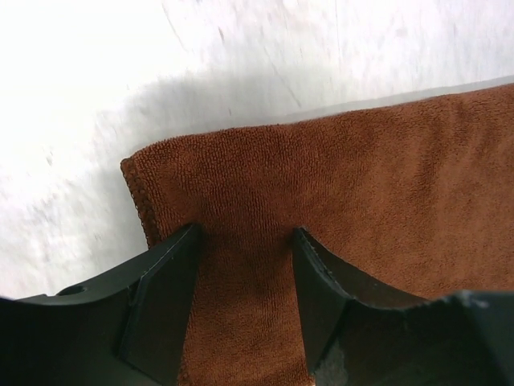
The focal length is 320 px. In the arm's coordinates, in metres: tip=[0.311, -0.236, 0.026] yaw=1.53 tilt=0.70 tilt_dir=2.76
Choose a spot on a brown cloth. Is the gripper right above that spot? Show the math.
Brown cloth: at (404, 186)
Where the gripper would land: (244, 233)
Offset right in the image ≈ 0.087 m
Offset up in the image ≈ 0.019 m
Image right, in the arm's axes = (cos(yaw), sin(yaw)) = (cos(1.53), sin(1.53)) = (0.041, 0.999)
Image up, in the arm's axes = (-sin(yaw), cos(yaw)) = (-0.999, 0.041)
Move = offset right × image right + offset up × image up = 0.087 × (0.041, 0.999) + 0.019 × (-0.999, 0.041) = (-0.015, 0.088) m
Target = tip + move = (0.311, -0.236) + (-0.015, 0.088) = (0.296, -0.148) m
Distance to move = √((-0.015)² + 0.088²) = 0.089 m
Lined up (within 0.02 m)? 0.089 ≥ 0.02, so no
